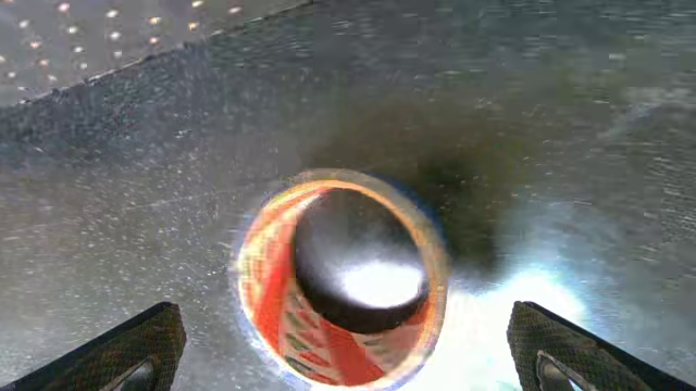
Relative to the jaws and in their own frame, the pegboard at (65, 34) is 151 millimetres left, 62 millimetres up and 130 millimetres forward.
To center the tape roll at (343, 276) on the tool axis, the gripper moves 3 millimetres left and 52 millimetres down.
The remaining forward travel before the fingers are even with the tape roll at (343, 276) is 74 millimetres.
